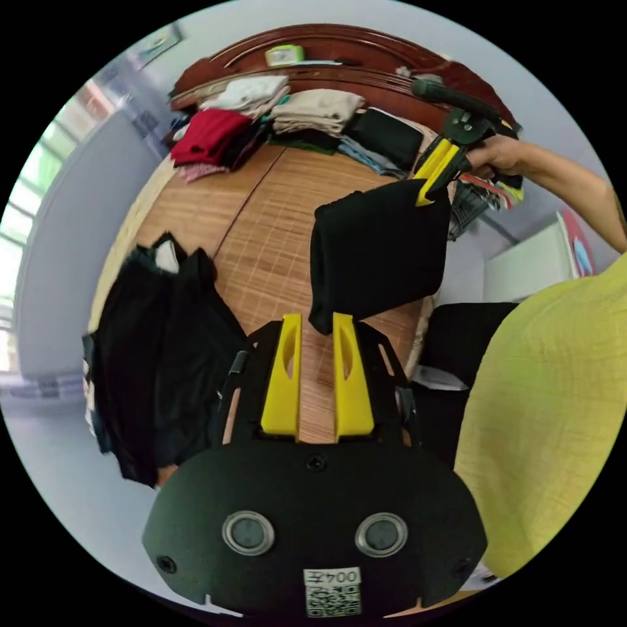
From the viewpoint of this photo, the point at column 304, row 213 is 58.3 centimeters away.
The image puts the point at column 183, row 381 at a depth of 46.9 centimeters.
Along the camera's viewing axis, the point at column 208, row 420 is 49.0 centimeters out.
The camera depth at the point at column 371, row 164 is 57.0 centimeters.
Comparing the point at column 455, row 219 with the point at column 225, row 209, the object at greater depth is the point at column 455, row 219.
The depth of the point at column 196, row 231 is 59.9 centimeters.
